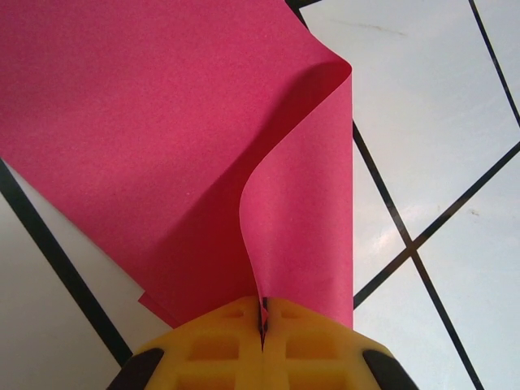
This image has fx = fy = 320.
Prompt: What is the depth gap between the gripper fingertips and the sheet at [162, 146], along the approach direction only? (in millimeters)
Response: I'd say 15 millimeters.

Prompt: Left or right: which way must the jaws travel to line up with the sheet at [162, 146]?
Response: Left, no doubt.

